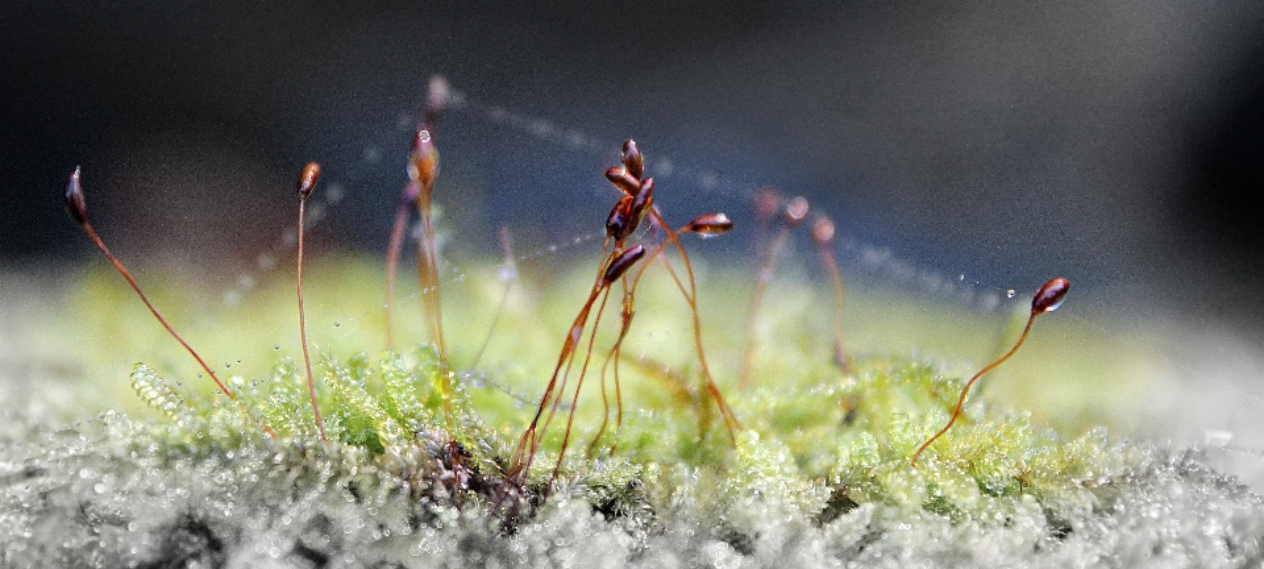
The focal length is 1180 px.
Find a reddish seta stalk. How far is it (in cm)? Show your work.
Location: (86, 225)
Endpoints: (67, 181), (273, 436)
Apparent size = sqrt((273 - 67)**2 + (436 - 181)**2) = 328 px
Real size ~ 1.6 cm
Distance = focal length * real size / apparent size = 1180 * 1.6 / 328 = 5.8 cm
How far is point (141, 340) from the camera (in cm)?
8.0
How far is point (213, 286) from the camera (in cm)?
8.7
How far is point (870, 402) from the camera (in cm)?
7.3
